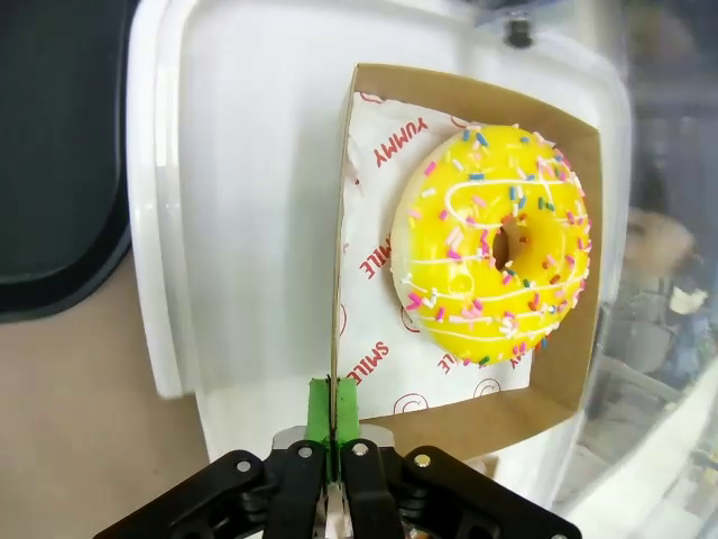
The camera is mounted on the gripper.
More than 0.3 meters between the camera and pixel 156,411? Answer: no
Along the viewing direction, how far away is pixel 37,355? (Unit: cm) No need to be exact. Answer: 14 centimeters
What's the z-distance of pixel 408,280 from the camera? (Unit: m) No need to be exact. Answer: 0.15 meters
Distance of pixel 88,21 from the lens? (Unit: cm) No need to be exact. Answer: 11 centimeters
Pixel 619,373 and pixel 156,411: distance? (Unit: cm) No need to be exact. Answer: 32 centimeters
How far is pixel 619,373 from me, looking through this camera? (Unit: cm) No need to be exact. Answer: 27 centimeters
